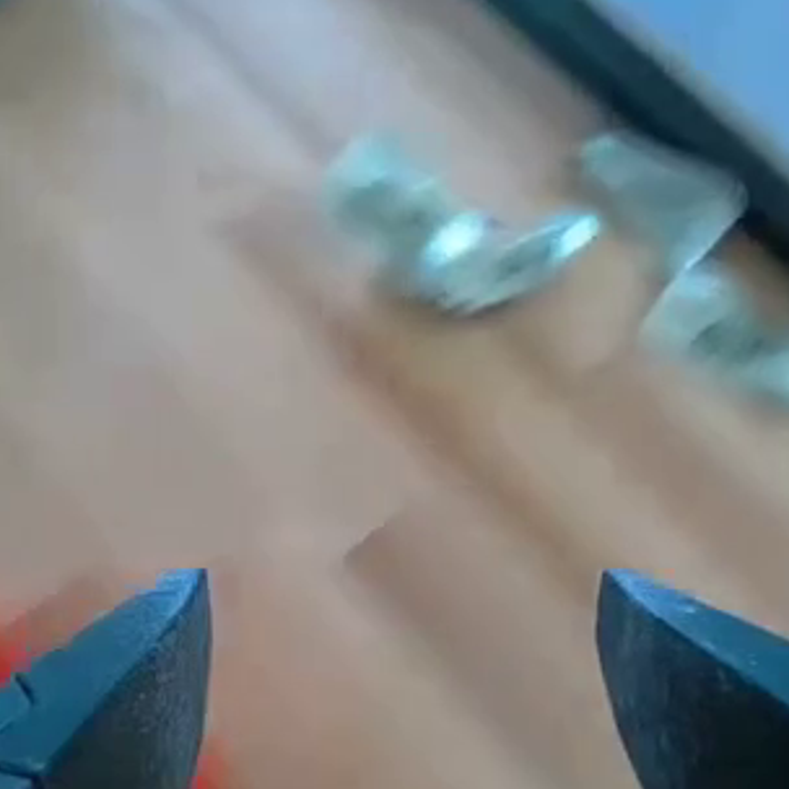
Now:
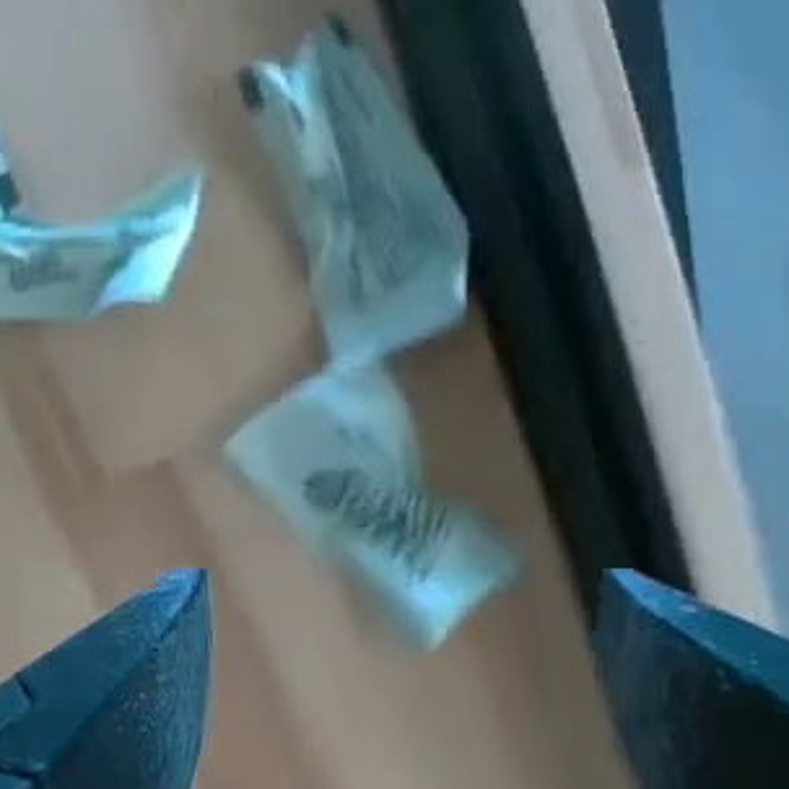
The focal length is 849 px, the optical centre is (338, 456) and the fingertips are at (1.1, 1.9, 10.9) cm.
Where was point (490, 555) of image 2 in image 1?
out of view
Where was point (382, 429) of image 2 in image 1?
[725, 291]
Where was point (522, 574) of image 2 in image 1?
out of view
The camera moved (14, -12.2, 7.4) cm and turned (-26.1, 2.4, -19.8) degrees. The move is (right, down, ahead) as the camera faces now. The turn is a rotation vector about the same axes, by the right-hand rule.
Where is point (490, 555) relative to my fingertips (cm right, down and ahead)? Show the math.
In image 1: out of view, so can't triangulate
Estimated depth ≈ 17.7 cm
Right of the camera = (x - centre x) × depth / focal length = (490 - 338) × 17.7 / 849 = 3.2 cm
Down from the camera = (y - centre y) × depth / focal length = (555 - 456) × 17.7 / 849 = 2.1 cm
Offset = (right, down, depth) - fingertips = (3.2, 2.1, 17.7) - (1.1, 1.9, 10.9) = (2.1, 0.2, 6.8) cm
Is that point where the fingertips would close? no
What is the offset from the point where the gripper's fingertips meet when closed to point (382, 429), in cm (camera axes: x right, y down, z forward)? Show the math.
In image 1: (725, 291)
Lens distortion: small
Without the rotation = (725, 291) rotated by (26.1, -2.4, 19.8) degrees = (857, 10)
Disparity in x = 857 - 382 = 475 px
Pixels from centre = 857 - 338 = 519 px
Depth = (focal length × move right - pixels from centre × move ahead) / disparity = (849 × 14 - 519 × 7.4) / 475 = (11886 - 3840.6) / 475 = 8045.4 / 475 = 16.9 cm
Right of the camera = (x - centre x) × depth / focal length = (382 - 338) × 16.9 / 849 = 0.9 cm
Down from the camera = (y - centre y) × depth / focal length = (429 - 456) × 16.9 / 849 = -0.5 cm
Offset = (right, down, depth) - fingertips = (0.9, -0.5, 16.9) - (1.1, 1.9, 10.9) = (-0.2, -2.4, 6.0) cm
Is that point where the fingertips would close? no
